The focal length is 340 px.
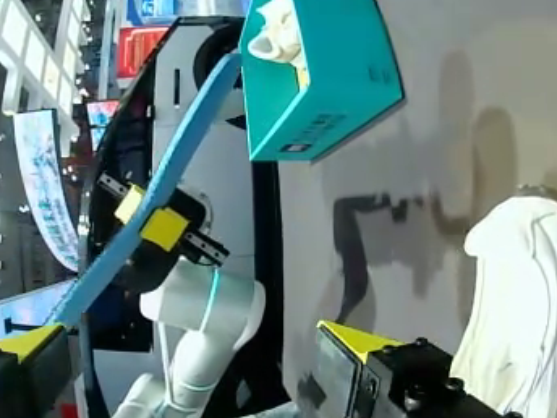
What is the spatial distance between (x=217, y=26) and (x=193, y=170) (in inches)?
56.64

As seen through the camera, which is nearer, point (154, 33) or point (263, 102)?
point (263, 102)

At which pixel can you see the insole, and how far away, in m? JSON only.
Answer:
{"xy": [277, 31], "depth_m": 0.586}

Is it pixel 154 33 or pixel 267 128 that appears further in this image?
pixel 154 33

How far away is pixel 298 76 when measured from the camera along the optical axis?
77.7 cm

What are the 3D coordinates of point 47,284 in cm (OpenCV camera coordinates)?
(-434.9, 150.4, 540.9)

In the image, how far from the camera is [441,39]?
1.092 ft

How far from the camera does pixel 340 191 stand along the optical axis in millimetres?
638

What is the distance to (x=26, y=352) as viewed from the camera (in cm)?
6.7

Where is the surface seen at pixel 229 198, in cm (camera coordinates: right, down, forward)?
(-39.5, -8.6, 273.2)

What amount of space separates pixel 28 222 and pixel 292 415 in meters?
6.306

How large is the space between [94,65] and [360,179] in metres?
7.098

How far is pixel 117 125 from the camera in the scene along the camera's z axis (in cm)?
254.6

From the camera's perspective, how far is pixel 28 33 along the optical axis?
4.943 meters

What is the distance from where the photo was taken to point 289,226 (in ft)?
3.096

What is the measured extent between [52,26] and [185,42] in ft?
17.043

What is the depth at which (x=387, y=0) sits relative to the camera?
0.410 metres

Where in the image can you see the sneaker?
[525,305]

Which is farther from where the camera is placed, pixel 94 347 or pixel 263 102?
pixel 94 347
